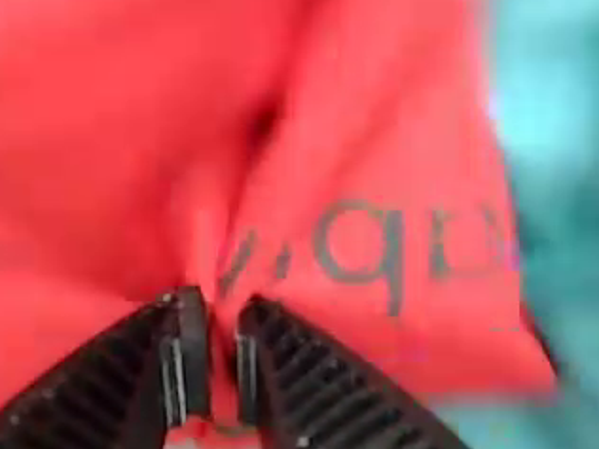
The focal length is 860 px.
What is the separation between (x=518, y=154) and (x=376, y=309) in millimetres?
35

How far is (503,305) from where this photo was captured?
0.488ft

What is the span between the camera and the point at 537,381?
0.501 feet

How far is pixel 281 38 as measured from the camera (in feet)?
0.475

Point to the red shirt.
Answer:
(50, 10)

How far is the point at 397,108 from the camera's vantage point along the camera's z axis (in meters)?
0.142

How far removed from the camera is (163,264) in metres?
0.154

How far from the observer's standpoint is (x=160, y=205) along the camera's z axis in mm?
152

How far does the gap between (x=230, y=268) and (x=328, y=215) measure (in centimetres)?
1.9

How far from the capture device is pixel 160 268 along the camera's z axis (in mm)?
154

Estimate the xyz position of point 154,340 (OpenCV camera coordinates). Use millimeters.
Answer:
(-20, 16, 119)

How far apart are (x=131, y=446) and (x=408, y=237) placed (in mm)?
63

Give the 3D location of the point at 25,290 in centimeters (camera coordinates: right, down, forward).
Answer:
(-4.8, 1.2, 15.2)

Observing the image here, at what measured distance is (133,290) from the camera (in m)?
0.154

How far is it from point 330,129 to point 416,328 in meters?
0.036

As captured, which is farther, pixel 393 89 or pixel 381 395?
pixel 393 89

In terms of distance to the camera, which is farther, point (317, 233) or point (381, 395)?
point (317, 233)
